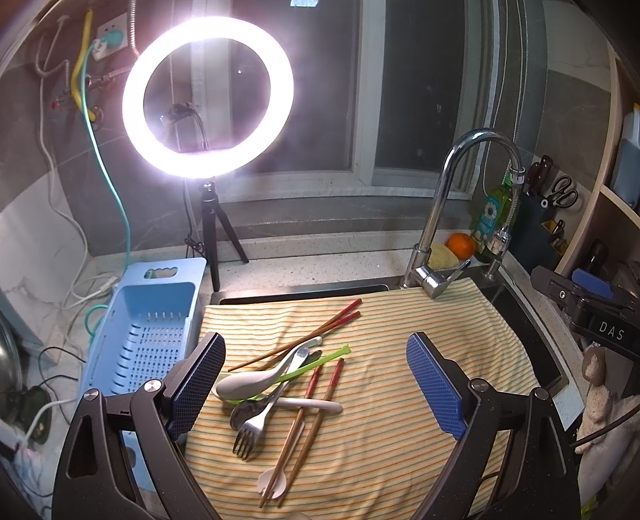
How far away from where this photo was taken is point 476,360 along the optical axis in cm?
31.2

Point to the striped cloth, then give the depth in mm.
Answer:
(400, 360), 327 mm

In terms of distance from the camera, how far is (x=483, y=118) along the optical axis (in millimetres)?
503

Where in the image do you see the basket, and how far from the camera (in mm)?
(147, 332), 369 mm

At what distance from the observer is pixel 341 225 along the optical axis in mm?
544

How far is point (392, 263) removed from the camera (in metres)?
0.558

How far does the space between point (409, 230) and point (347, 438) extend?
0.487 metres

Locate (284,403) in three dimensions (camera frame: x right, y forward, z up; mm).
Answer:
(-39, 272, -172)

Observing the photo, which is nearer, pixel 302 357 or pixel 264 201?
pixel 302 357

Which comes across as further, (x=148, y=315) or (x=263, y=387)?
(x=148, y=315)

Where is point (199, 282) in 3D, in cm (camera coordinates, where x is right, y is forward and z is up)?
(-19.0, 37.2, -2.7)

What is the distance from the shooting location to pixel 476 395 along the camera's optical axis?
6.2 centimetres

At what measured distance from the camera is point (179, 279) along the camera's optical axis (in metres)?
0.375

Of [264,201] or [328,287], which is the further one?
[264,201]

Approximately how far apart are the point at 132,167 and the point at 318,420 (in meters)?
0.554

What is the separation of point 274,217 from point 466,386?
51.2 cm

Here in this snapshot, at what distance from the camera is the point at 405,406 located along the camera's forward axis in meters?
0.271

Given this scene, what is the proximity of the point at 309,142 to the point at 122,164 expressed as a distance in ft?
1.427

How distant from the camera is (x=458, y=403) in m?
0.062
